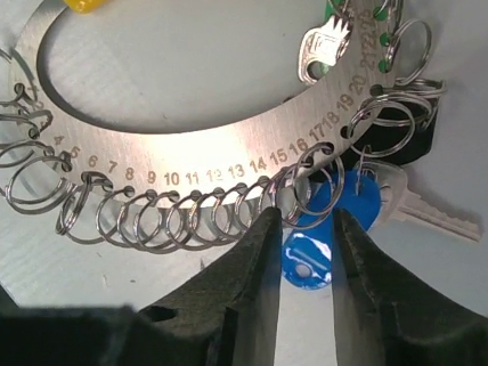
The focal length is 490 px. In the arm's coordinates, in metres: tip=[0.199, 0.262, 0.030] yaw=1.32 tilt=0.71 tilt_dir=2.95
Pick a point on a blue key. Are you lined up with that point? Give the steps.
Blue key: at (308, 245)
Where the gripper would land if it went straight down: (307, 202)
Offset right in the image ≈ 0.000 m
Offset up in the image ≈ -0.016 m
Image right, in the arm's axes = (cos(yaw), sin(yaw)) = (cos(1.32), sin(1.32)) = (0.248, 0.969)
Image up, in the arm's axes = (-sin(yaw), cos(yaw)) = (-0.969, 0.248)
Move = offset right · image right + offset up · image up = 0.000 · (0.248, 0.969) + (-0.016) · (-0.969, 0.248) = (0.016, -0.004) m
New position = tip + move = (0.199, 0.262) + (0.016, -0.004) = (0.215, 0.258) m
Distance to move = √(0.016² + (-0.004)²) = 0.016 m
Lined up (within 0.02 m)? 0.016 < 0.02, so yes
